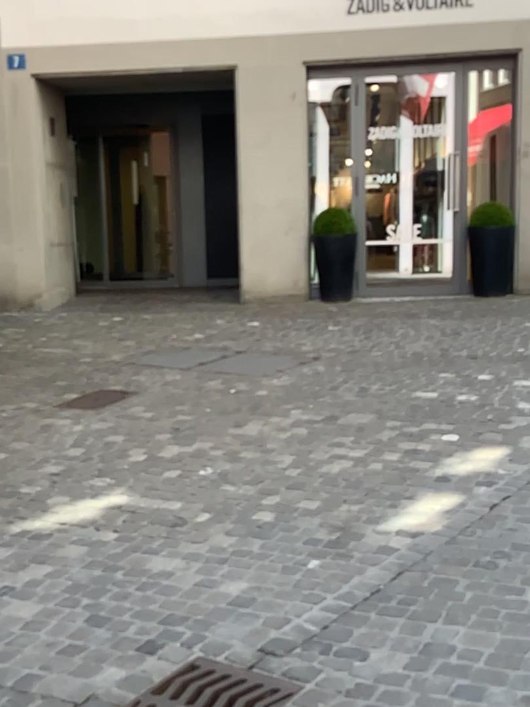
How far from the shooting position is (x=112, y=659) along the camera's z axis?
3.08m

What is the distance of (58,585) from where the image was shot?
3637 mm

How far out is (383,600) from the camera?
3.40 metres

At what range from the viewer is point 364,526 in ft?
13.5

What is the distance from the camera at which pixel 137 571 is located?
374 centimetres

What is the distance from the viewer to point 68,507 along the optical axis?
4477mm

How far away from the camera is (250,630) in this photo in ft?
10.6

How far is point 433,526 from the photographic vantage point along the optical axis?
407 cm
